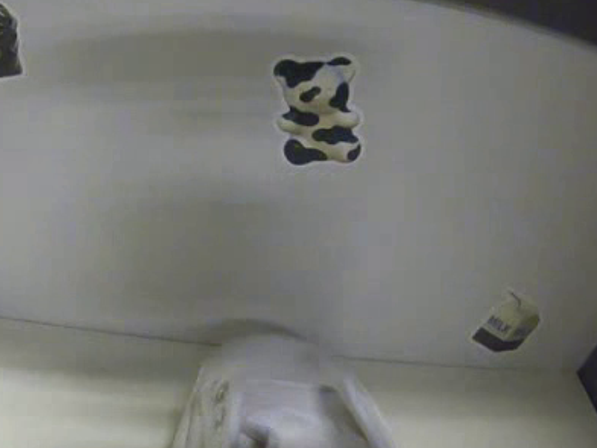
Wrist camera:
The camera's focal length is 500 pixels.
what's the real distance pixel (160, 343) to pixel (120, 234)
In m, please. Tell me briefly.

roughly 0.075 m

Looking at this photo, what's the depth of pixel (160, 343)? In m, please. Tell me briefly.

About 0.243 m from the camera.

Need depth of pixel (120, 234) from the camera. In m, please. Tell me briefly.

Approximately 0.212 m.

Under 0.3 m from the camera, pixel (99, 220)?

yes

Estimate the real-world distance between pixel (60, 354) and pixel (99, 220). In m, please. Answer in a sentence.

It's about 0.087 m.

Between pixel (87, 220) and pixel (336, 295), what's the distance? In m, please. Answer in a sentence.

That's roughly 0.125 m.

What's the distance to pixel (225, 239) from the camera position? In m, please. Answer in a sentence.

I'd estimate 0.215 m.

